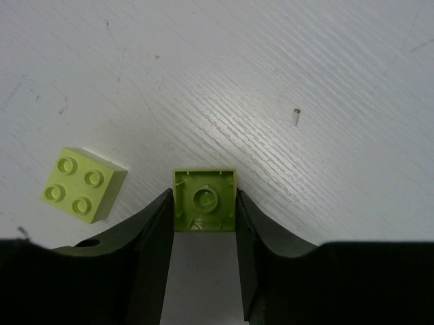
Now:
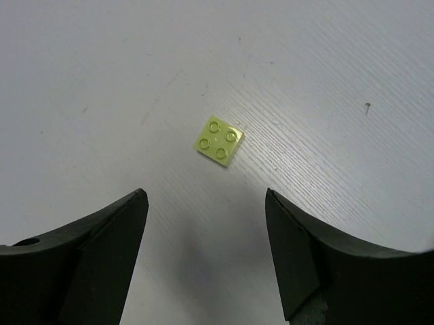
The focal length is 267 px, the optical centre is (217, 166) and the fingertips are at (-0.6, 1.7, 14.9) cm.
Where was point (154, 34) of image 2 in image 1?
out of view
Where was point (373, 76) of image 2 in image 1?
[302, 70]
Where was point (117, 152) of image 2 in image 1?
out of view
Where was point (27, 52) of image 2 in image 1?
out of view
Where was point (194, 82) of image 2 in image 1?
[47, 94]
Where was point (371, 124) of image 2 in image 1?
[306, 140]
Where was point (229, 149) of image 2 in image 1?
[94, 198]
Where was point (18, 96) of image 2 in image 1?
out of view
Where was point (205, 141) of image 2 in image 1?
[57, 189]
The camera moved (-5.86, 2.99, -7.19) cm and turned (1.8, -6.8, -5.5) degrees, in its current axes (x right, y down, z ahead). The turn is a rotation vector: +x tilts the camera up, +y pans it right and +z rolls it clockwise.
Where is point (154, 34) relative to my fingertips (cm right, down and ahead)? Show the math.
Match in image 1: out of view, so can't triangulate
Depth by eye ~ 25.4 cm
Right of the camera = (x - centre x) * depth / focal length = (154 - 217) * 25.4 / 267 = -6.0 cm
Down from the camera = (y - centre y) * depth / focal length = (34 - 166) * 25.4 / 267 = -12.6 cm
Offset = (right, down, depth) - fingertips = (-6.0, -12.6, 25.4) - (-0.6, 1.7, 14.9) = (-5.4, -14.3, 10.5) cm
Between the fingers? no
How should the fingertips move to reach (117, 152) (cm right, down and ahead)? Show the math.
Match in image 1: out of view, so can't triangulate
Depth by eye ~ 25.2 cm
Right of the camera = (x - centre x) * depth / focal length = (117 - 217) * 25.2 / 267 = -9.4 cm
Down from the camera = (y - centre y) * depth / focal length = (152 - 166) * 25.2 / 267 = -1.3 cm
Offset = (right, down, depth) - fingertips = (-9.4, -1.3, 25.2) - (-0.6, 1.7, 14.9) = (-8.8, -3.0, 10.3) cm
Between the fingers? no
